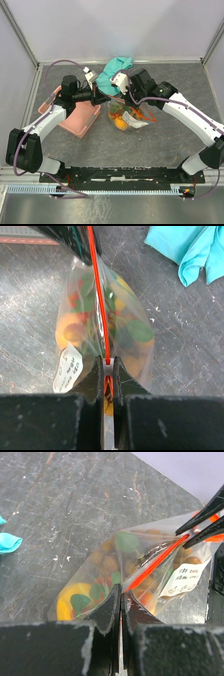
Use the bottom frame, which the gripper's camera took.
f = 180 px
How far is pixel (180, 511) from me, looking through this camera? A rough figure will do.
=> About 60 centimetres
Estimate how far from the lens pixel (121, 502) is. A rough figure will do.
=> About 51 centimetres
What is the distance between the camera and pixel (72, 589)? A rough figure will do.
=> About 34 centimetres
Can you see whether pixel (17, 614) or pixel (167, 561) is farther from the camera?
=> Pixel (17, 614)
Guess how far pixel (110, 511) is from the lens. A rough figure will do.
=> About 48 centimetres
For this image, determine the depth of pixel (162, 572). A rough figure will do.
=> About 19 centimetres
